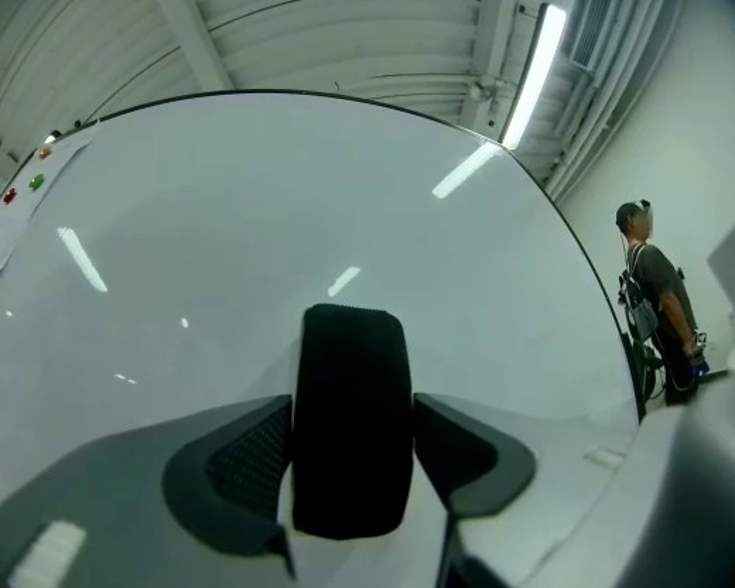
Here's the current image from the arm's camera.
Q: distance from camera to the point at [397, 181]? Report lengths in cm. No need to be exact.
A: around 19 cm
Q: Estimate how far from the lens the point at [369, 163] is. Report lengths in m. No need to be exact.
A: around 0.19 m
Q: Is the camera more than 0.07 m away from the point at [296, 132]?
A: yes
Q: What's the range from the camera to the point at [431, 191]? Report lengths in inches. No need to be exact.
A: around 8 in
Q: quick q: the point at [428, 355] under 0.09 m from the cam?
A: no
